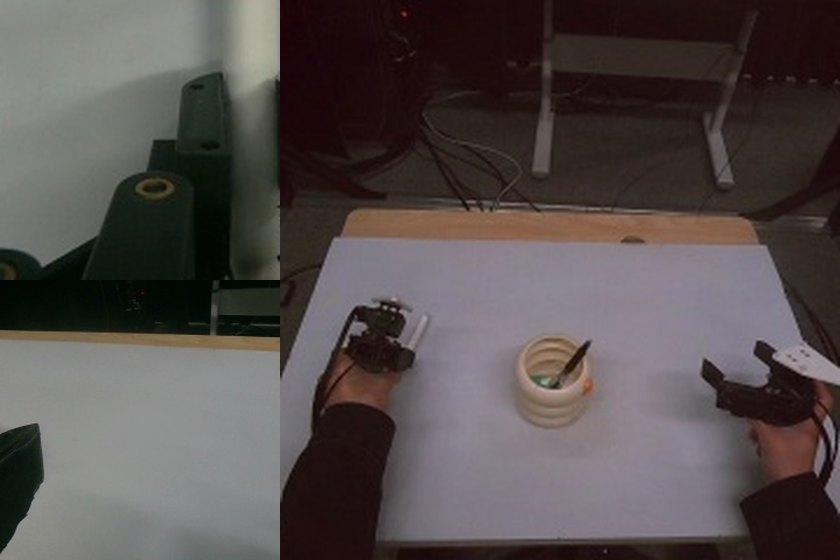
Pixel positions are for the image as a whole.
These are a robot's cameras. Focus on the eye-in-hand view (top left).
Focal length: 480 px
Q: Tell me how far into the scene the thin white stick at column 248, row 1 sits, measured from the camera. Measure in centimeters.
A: Its depth is about 9.3cm.
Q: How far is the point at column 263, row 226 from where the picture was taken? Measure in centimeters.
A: That's 9.2cm.
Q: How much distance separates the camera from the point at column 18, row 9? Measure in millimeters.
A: I'd say 126mm.
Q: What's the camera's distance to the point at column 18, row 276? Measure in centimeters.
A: Approximately 6.5cm.
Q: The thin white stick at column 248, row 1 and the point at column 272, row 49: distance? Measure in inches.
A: Estimated: 0.4in.
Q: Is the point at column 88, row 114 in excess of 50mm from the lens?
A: yes
